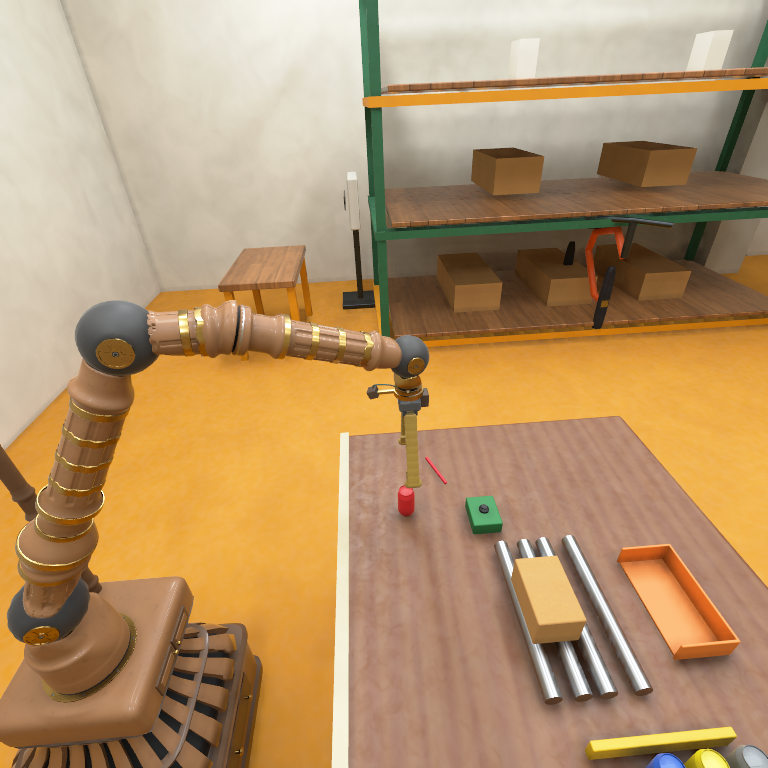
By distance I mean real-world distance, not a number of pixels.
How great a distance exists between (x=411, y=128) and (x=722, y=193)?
9.560 feet

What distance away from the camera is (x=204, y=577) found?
203.8cm

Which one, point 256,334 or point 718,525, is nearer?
point 256,334

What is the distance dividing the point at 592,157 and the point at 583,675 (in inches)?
210.00

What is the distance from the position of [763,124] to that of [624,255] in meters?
2.538

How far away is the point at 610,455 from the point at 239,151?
4.666 m

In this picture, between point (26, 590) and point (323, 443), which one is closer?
point (26, 590)

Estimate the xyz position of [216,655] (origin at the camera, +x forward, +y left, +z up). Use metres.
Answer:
(1.359, 0.532, -0.863)

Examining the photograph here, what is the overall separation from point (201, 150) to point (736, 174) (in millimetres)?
5479

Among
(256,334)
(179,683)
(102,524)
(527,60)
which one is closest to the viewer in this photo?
(256,334)

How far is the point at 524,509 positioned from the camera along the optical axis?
4.057 ft

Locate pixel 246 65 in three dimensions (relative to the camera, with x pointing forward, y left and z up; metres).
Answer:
(4.098, 1.318, 3.053)

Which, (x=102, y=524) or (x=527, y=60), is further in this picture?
(x=527, y=60)

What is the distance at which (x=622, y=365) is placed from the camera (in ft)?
11.322

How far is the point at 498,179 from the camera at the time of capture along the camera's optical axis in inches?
141.79

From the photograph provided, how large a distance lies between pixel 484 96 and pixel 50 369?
12.303 ft

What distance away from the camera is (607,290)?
362.7 cm

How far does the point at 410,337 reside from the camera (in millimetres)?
936

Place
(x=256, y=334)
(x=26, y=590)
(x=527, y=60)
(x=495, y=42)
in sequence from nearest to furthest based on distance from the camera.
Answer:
(x=256, y=334) < (x=26, y=590) < (x=527, y=60) < (x=495, y=42)

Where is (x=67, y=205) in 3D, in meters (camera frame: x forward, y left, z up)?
(3.673, 2.719, 1.533)

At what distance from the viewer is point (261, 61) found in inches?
160.98

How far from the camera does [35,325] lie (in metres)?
3.222

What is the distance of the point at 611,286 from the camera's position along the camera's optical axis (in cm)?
360.4
